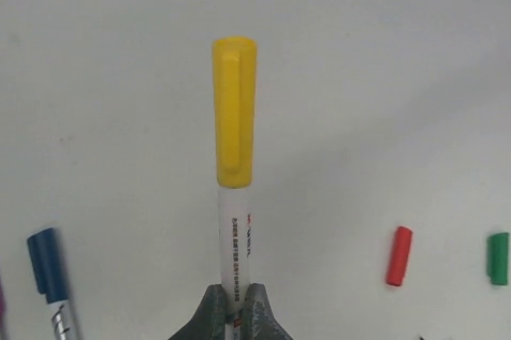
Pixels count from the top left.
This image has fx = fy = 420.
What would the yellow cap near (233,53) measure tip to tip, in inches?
Probably 1.6 inches.
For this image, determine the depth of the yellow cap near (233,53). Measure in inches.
Roughly 4.2 inches from the viewpoint.
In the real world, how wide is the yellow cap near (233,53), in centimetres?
1.1 centimetres, roughly.
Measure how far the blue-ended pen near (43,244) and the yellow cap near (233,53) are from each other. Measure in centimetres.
Looks like 17.3 centimetres.
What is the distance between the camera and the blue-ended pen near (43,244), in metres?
It's about 0.226 metres away.
